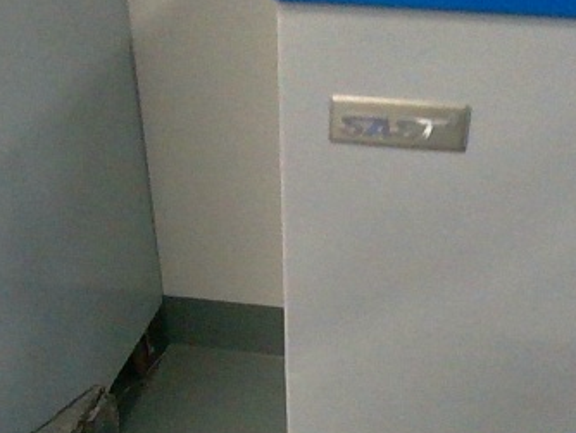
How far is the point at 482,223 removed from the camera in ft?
1.21

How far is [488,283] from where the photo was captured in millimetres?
385

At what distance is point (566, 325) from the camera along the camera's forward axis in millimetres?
385

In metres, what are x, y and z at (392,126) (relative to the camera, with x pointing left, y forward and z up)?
(-0.054, 0.358, 0.046)

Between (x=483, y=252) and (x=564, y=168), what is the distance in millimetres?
64

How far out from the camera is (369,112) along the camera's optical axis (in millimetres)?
357

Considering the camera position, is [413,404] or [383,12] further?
[413,404]

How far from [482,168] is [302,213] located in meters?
0.10

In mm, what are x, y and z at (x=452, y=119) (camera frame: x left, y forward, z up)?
(-83, 348, 48)

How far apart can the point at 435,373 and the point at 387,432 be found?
6.3 cm

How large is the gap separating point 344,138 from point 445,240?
0.264 feet

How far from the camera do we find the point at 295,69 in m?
0.36

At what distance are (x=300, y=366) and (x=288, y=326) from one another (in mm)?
32

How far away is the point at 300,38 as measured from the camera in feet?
1.14

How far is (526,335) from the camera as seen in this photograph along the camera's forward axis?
1.293 ft

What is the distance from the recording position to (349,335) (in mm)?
425

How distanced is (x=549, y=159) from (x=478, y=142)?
3.7 cm

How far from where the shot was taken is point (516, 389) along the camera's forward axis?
413 millimetres

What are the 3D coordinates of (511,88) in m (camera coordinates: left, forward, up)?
(-0.108, 0.334, 0.062)
